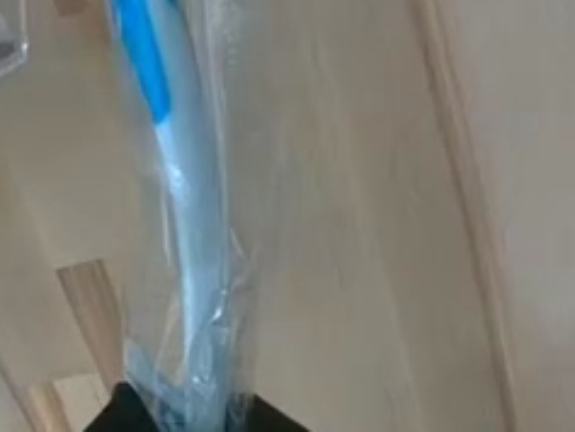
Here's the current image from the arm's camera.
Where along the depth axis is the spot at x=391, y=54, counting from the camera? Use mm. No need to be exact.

around 289 mm

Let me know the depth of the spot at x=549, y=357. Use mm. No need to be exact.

around 327 mm

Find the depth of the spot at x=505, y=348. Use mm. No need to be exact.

around 326 mm

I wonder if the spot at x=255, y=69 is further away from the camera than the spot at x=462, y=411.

no

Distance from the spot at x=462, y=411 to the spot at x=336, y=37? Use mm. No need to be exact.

around 160 mm

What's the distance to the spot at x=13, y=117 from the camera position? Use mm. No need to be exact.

around 304 mm

